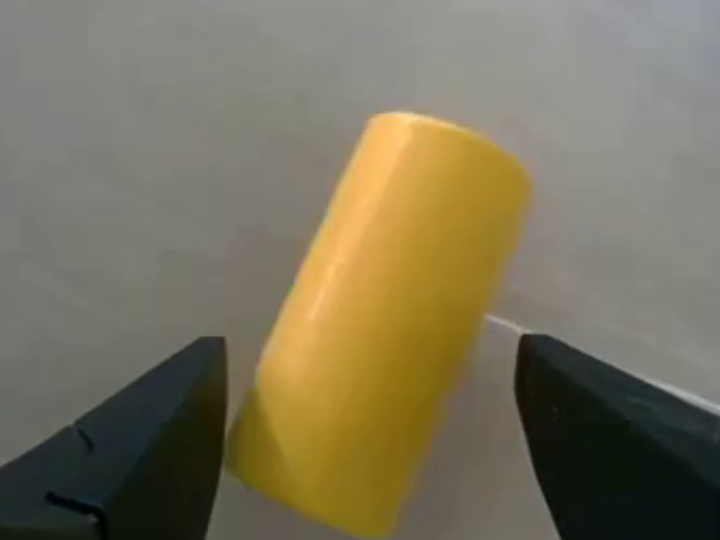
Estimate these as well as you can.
Not the pixel distance, the real one: how far is pixel (x=466, y=223) from the yellow cylindrical block seen at (x=380, y=311) (mm)? Digits only.
Answer:
18
Distance, pixel (x=84, y=496) to pixel (x=590, y=136) (mm)? Digits only.
Answer:
114
Compute the depth of pixel (x=590, y=136) in camera coordinates. Measure in mm. Digits only.
Answer:
138
How far away from the viewer does the yellow cylindrical block seen at (x=380, y=311) sit (mm)? Digits only.
Answer:
98
Guess how far pixel (x=84, y=496) is from the lens. Measure in mm. Digits only.
Answer:
60
How far does pixel (x=466, y=223) lie from the point of view of this shot (mm)? Digits only.
Answer:
102
